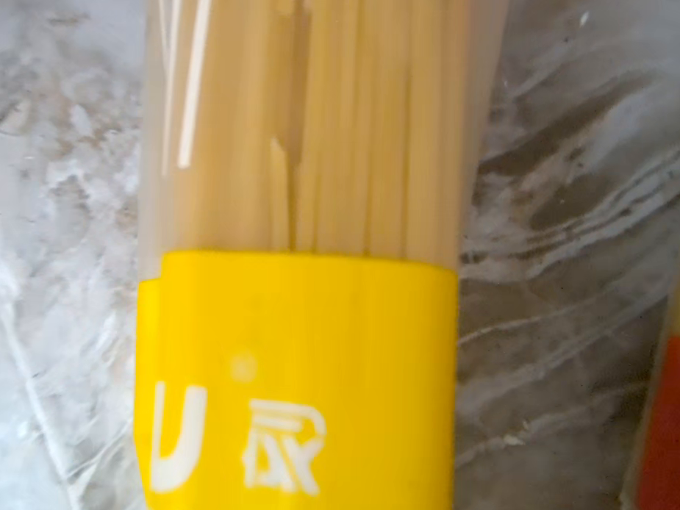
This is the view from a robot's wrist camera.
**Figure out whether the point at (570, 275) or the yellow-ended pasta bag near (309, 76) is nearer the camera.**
The yellow-ended pasta bag near (309, 76), by the look of it.

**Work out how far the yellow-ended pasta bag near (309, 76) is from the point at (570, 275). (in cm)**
It comes to 9.3 cm.

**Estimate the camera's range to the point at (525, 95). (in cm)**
It's about 14.0 cm away.

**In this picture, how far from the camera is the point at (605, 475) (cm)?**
Its depth is about 12.9 cm.

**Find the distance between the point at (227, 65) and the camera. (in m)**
Around 0.071 m.

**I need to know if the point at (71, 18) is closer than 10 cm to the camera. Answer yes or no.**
no

